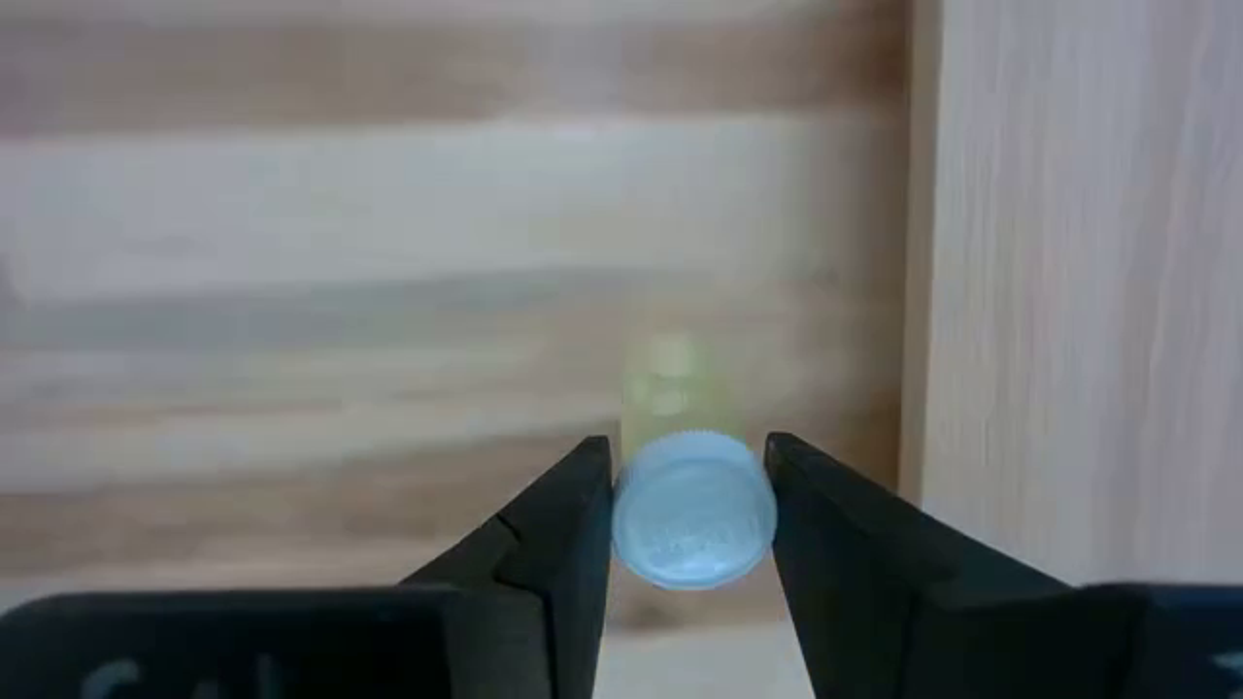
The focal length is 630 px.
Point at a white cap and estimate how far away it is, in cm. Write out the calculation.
Location: (696, 503)
Edges: (614, 510), (775, 510)
Apparent size = 775 − 614 = 161 px
Actual size ≈ 2.4 cm
Depth = focal length × actual size / apparent size = 630 × 2.4 / 161 = 9.4 cm
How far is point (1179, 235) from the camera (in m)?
0.159
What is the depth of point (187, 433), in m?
0.196
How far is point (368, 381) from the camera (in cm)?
19.7
